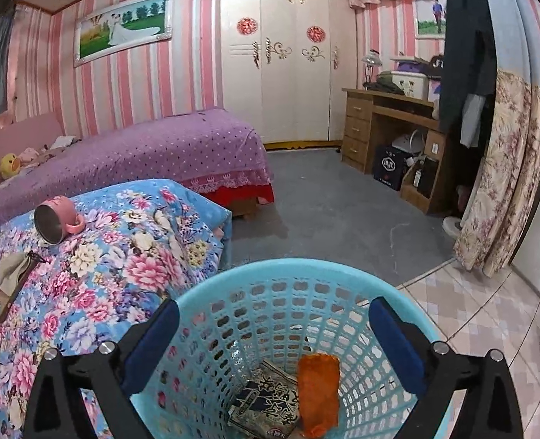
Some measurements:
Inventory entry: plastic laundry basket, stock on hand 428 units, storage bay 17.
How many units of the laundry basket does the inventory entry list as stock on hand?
The entry lists 428 units on hand.

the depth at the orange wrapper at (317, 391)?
25.6 centimeters

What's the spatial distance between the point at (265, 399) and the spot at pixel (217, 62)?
306.5 centimeters

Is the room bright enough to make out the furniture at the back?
Yes, the room is lit well enough that the wardrobe and desk at the back can be clearly seen.

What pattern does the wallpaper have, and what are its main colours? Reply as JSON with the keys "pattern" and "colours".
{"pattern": "vertical stripes", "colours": ["pink", "white"]}

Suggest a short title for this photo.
Gripper over a laundry basket

